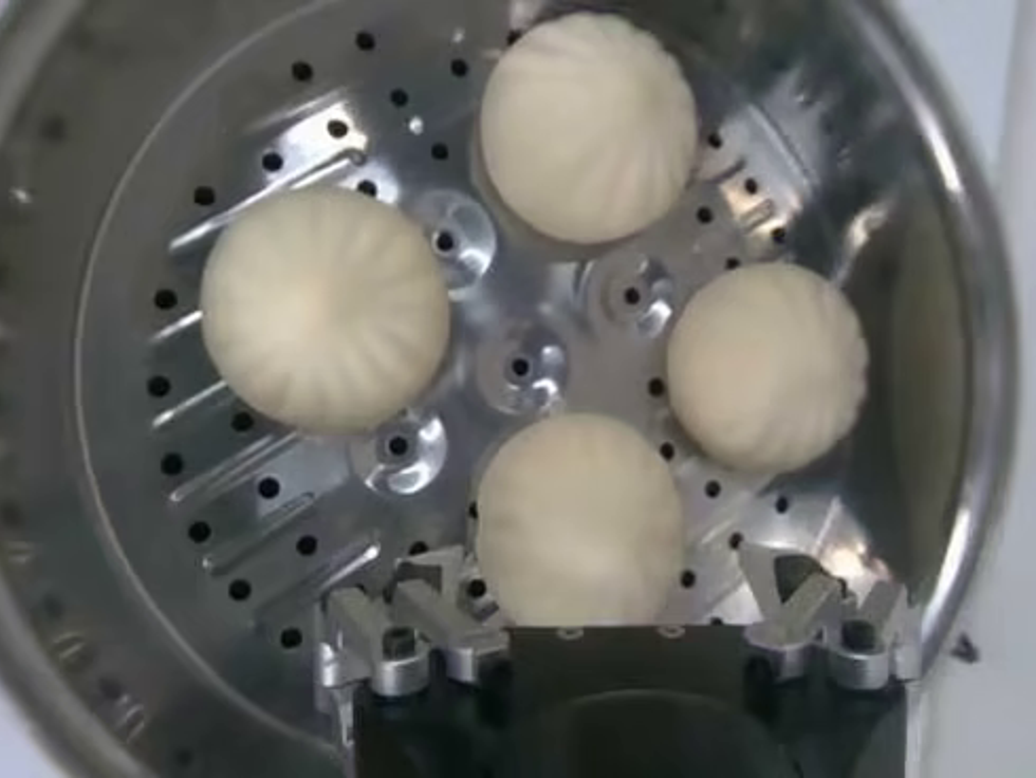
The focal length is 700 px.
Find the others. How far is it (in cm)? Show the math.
Location: (328, 311)
Endpoints: (208, 261), (441, 357)
Apparent size = sqrt((441 - 208)**2 + (357 - 261)**2) = 252 px
Physical size ~ 7.1 cm
Distance = focal length * physical size / apparent size = 700 * 7.1 / 252 = 19.7 cm
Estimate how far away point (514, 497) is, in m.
0.217
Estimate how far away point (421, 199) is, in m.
0.240
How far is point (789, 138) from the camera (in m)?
0.260
